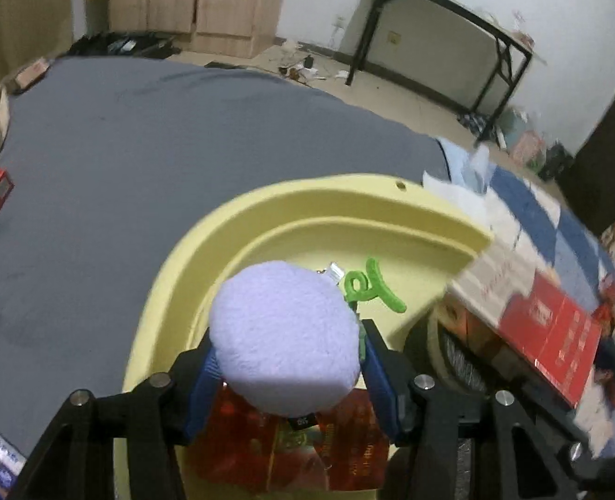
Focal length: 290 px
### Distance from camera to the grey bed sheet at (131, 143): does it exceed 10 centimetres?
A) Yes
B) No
A

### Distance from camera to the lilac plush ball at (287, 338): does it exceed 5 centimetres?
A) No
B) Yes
B

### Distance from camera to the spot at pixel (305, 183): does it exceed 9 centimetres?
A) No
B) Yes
B

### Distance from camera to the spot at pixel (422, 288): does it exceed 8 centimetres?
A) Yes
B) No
A

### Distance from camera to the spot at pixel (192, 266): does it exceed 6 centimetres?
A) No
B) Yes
B

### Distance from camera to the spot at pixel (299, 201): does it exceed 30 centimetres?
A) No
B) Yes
A

